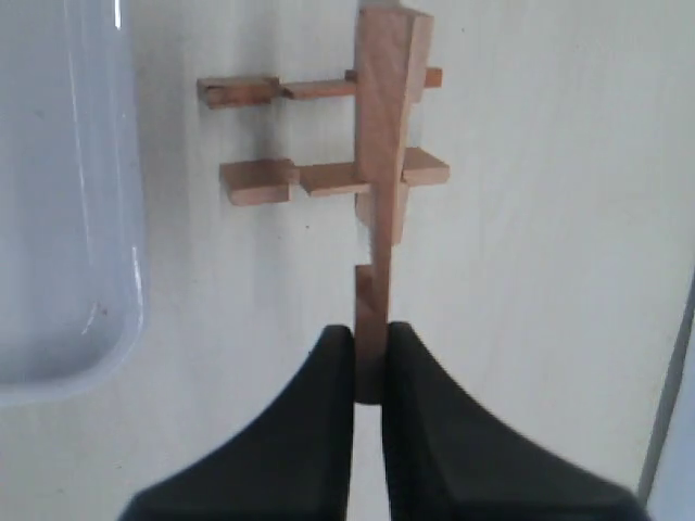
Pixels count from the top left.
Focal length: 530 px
Input: Checking: how far is the spot at pixel column 72, row 291 from my camera right now? Reply in plain English.
Output: From the lens, the spot at pixel column 72, row 291 is about 17.7 cm away.
Input: Compute the depth of the spot at pixel column 316, row 114 in camera coordinates. Reply in plain English.
Output: The camera is separated from the spot at pixel column 316, row 114 by 18.6 cm.
Input: What distance is the spot at pixel column 324, row 80 from the camera at? Reply in plain English.
Output: Along the camera's viewing axis, the spot at pixel column 324, row 80 is 18.3 cm out.
